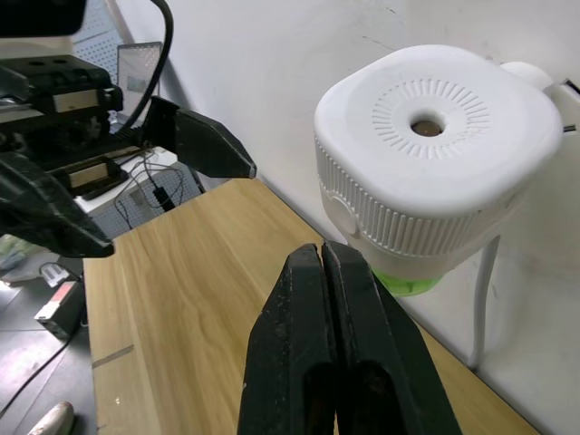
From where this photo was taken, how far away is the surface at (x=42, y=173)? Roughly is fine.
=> Looks like 12 centimetres.
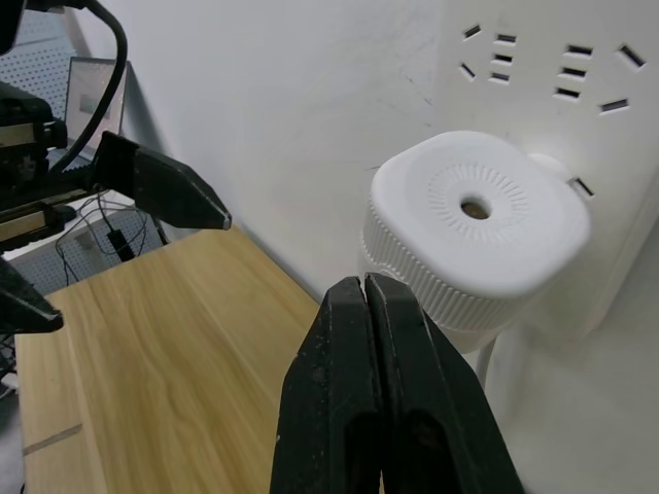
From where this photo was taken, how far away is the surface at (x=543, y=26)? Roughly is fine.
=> Looks like 13 centimetres.
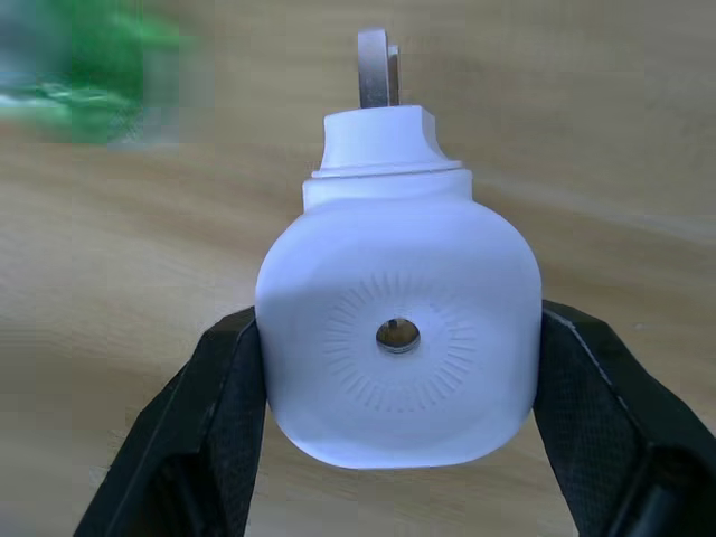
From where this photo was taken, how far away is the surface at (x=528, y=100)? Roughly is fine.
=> Looks like 12 centimetres.
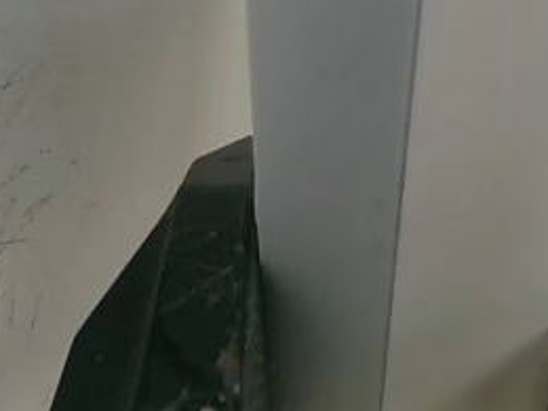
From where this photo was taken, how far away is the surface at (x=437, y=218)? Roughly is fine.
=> Looks like 6 centimetres.
